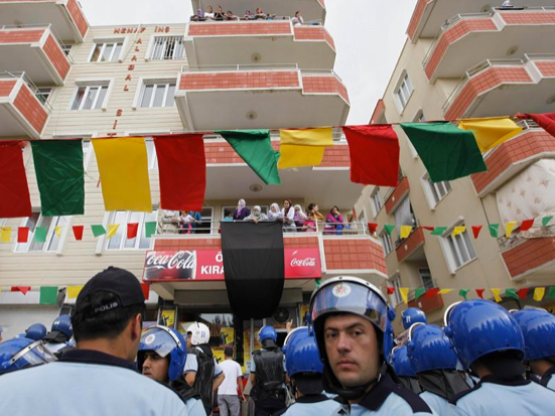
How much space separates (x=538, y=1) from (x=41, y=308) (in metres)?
25.7

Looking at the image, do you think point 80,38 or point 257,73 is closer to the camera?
point 257,73

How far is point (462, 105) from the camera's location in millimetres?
12923

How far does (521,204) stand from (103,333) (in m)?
12.5

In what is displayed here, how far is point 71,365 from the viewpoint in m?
1.26

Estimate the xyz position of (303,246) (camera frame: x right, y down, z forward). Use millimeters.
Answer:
(793, 1201, 9935)

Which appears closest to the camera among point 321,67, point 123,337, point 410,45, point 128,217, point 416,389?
point 123,337

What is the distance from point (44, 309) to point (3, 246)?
10.4 feet

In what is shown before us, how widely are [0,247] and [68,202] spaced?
7622mm

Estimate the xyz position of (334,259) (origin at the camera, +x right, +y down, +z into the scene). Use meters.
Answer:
(1.79, 1.63, 10.11)

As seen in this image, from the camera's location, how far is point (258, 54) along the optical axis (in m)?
14.8

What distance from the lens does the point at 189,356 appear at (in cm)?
451

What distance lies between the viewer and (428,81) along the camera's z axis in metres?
16.2

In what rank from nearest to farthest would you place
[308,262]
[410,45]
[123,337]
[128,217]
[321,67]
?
1. [123,337]
2. [308,262]
3. [128,217]
4. [321,67]
5. [410,45]

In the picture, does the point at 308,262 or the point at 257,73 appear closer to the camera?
the point at 308,262

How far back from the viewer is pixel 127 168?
6407 millimetres

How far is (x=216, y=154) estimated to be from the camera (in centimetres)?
1160

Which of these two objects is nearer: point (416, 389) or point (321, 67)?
point (416, 389)

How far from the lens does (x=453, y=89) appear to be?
15.0m

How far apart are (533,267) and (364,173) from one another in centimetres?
681

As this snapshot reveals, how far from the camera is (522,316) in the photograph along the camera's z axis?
3.47m

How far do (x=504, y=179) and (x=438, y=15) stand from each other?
10.2 m

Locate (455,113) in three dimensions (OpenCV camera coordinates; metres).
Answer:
(7.21, -3.85, 13.33)
